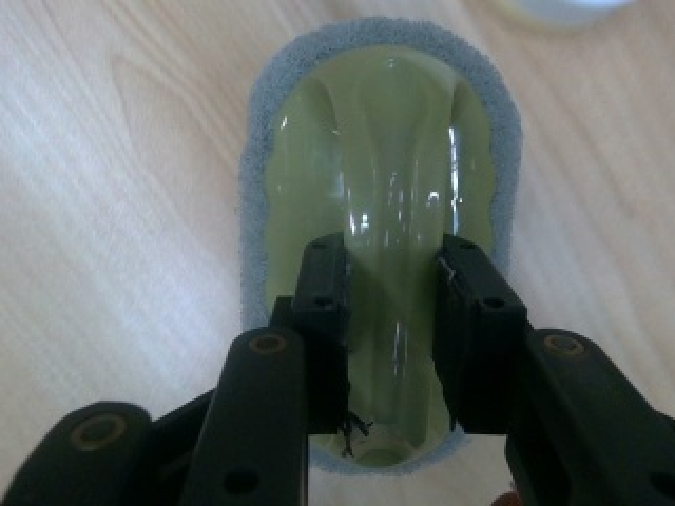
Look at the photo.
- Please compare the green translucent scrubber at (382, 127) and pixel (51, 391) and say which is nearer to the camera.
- the green translucent scrubber at (382, 127)
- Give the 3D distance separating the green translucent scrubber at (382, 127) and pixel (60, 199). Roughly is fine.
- 4 inches
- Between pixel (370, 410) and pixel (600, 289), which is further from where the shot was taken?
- pixel (600, 289)
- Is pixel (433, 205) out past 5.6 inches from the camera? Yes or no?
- no
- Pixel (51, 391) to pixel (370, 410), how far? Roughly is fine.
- 5 inches
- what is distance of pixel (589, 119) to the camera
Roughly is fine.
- 7 inches
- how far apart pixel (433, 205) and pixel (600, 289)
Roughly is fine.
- 5 inches
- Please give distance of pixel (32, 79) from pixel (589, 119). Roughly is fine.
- 8 inches
